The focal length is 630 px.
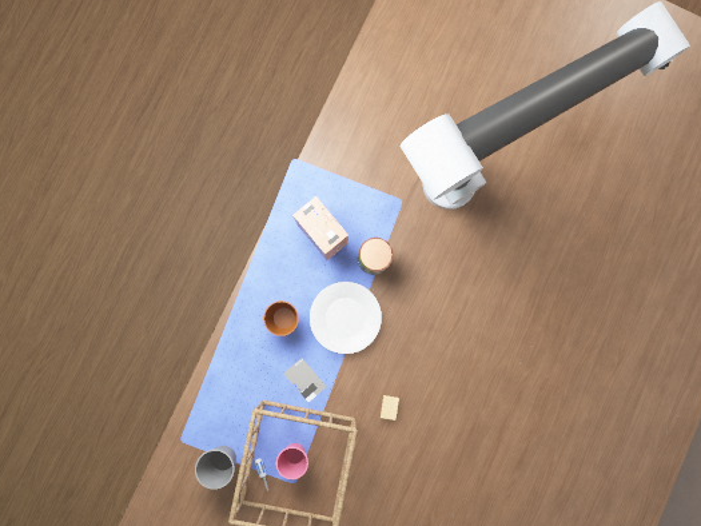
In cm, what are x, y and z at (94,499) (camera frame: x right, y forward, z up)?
(-90.7, 225.1, -84.0)

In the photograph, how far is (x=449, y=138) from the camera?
0.945m

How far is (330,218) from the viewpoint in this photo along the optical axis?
1.291m

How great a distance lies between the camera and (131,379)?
2288mm

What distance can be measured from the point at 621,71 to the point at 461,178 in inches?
16.53

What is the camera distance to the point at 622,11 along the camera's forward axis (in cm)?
150.0

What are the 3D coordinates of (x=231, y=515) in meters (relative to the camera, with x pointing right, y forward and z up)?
(-0.235, 1.248, -0.500)

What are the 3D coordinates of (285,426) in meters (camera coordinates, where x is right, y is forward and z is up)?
(-0.146, 1.405, -0.365)

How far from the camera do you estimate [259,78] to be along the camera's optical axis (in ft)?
7.840

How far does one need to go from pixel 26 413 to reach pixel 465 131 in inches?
78.94

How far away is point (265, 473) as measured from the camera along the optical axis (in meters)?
1.381

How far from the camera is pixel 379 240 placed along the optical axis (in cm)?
133.2

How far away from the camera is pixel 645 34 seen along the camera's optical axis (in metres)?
1.133

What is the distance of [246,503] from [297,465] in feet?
0.451

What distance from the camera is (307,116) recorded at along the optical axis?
2.380 m

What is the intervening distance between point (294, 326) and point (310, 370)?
0.122m

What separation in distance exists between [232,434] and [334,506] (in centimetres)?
27.5
